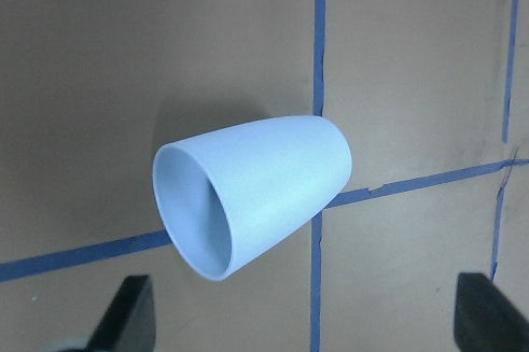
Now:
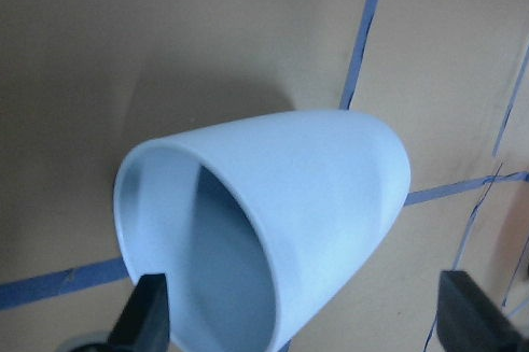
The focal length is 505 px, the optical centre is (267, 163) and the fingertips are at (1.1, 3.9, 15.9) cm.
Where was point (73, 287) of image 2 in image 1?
[139, 248]
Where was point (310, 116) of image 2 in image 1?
[271, 122]
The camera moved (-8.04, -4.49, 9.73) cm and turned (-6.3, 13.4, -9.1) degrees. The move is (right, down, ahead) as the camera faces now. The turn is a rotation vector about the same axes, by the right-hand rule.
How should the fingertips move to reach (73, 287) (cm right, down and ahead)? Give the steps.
Match in image 1: (139, 248)
Lens distortion: small
Without the rotation = (139, 248) rotated by (6.3, -13.4, 9.1) degrees = (-3, 164)
Shift in y = 164 - 287 = -123 px
Pixels from centre = 164 - 163 = 1 px
Depth = (focal length × move down - pixels from centre × move ahead) / shift = (505 × (-4.49) - 1 × 9.73) / (-123) = (-2267.45 - 9.73) / (-123) = -2277.18 / (-123) = 18.5 cm
Right of the camera = (x - centre x) × depth / focal length = (73 - 267) × 18.5 / 505 = -7.1 cm
Down from the camera = (y - centre y) × depth / focal length = (287 - 163) × 18.5 / 505 = 4.5 cm
Offset = (right, down, depth) - fingertips = (-7.1, 4.5, 18.5) - (1.1, 3.9, 15.9) = (-8.2, 0.6, 2.6) cm
Between the fingers? no
